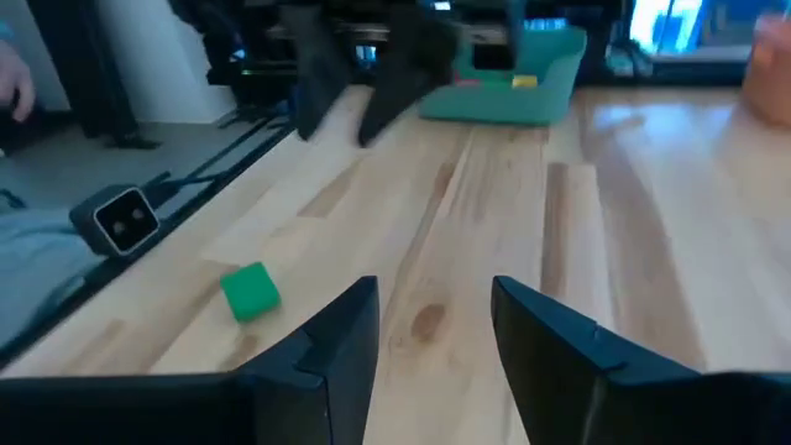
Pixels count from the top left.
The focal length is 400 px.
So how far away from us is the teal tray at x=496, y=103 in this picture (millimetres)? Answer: Roughly 459 mm
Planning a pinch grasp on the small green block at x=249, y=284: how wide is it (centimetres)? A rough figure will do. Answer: Roughly 3 cm
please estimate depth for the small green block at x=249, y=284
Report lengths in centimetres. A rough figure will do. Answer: Roughly 26 cm
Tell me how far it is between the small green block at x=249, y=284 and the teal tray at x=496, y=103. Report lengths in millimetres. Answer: Roughly 336 mm
